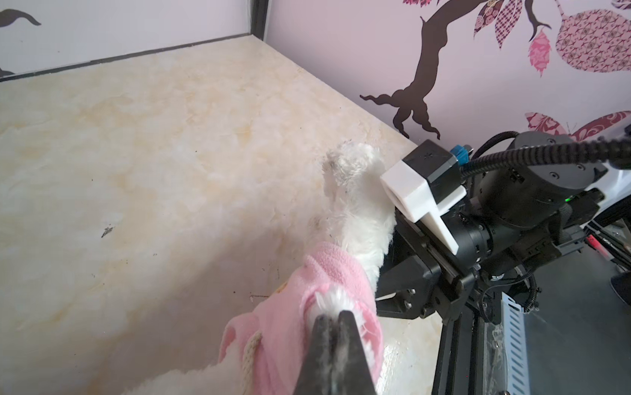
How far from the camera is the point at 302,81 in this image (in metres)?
0.651

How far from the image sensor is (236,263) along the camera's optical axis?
12.84 inches

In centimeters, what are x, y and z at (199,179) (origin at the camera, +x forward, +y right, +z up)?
(38.4, -17.0, 2.7)

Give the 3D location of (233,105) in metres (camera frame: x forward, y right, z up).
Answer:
(0.510, -0.163, 0.173)

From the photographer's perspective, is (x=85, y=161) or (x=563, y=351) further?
(x=563, y=351)

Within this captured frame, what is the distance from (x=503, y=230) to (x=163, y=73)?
605 mm

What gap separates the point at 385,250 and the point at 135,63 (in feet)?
1.875

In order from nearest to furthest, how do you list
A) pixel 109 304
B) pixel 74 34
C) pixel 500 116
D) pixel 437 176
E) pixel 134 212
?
pixel 437 176, pixel 109 304, pixel 134 212, pixel 74 34, pixel 500 116

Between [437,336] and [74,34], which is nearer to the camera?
[437,336]

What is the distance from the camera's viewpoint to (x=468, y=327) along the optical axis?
367mm

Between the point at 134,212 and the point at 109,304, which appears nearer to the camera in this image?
the point at 109,304

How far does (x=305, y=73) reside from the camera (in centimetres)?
68.4

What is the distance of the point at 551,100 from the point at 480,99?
13.8 centimetres

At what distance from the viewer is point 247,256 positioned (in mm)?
335

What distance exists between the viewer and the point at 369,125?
0.625 meters

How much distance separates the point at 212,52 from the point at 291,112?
0.812 ft

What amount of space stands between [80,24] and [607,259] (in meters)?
1.207

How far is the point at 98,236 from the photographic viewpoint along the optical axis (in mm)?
300

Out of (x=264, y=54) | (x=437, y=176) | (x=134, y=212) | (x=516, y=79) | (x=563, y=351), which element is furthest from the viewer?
(x=264, y=54)

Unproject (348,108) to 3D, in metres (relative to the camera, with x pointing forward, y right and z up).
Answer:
(0.642, 0.089, 0.217)

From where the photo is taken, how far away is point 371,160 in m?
0.203

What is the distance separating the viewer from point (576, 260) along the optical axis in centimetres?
53.8

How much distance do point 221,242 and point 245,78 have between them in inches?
15.73
